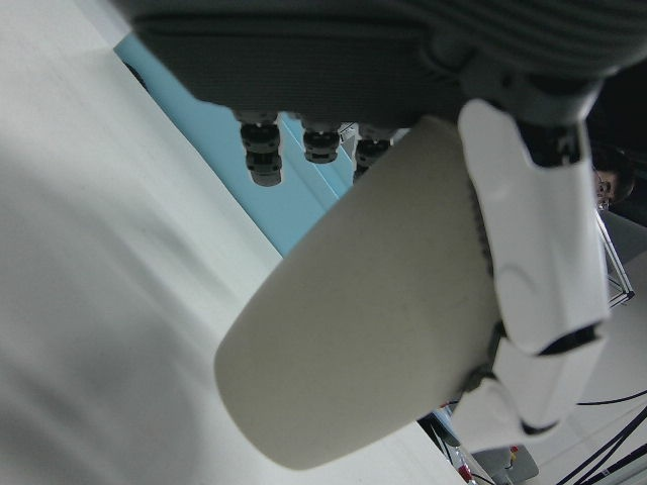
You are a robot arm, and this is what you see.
**Question:** How far off is the cup at pixel 364,334 from whoever took this picture?
**Answer:** 11.2 centimetres

**Question:** Does the camera see pixel 221,373 from a shorter distance than pixel 422,228? Answer yes or no.
**Answer:** no

**Question:** Is pixel 506,343 nearer to the camera than pixel 63,210, or the other way round?
**Answer:** pixel 506,343

**Question:** What's the range from the camera to pixel 576,167?
**Answer:** 7.0 centimetres

**Question:** how far away is pixel 597,82 from the camera in this shot
**Answer:** 6.7 centimetres

